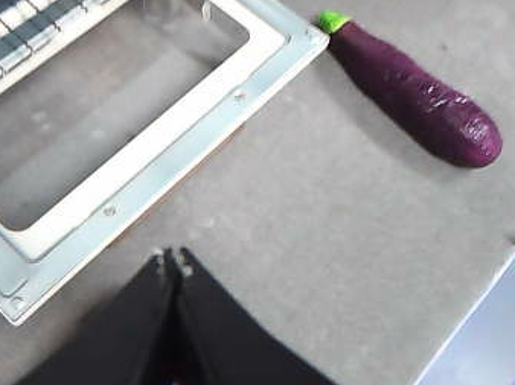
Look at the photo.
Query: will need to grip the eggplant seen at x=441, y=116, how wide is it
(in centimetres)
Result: 4.1
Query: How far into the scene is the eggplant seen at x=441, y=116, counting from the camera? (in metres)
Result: 0.485
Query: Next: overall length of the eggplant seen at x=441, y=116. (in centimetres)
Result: 16.6
